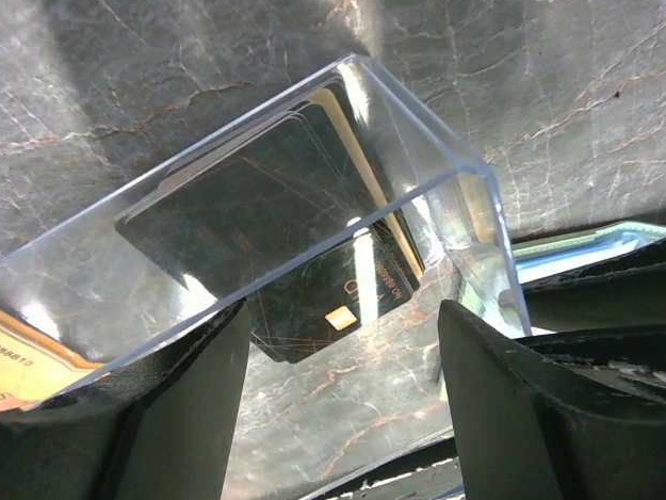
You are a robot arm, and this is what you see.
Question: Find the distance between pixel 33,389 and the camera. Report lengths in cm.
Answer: 16.4 cm

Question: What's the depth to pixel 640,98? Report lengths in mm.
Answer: 157 mm

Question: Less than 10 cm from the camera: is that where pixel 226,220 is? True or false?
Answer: False

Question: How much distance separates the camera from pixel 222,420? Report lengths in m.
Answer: 0.117 m

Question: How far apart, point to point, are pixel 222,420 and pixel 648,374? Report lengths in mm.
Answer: 96 mm

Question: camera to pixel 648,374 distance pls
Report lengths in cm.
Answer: 8.6 cm

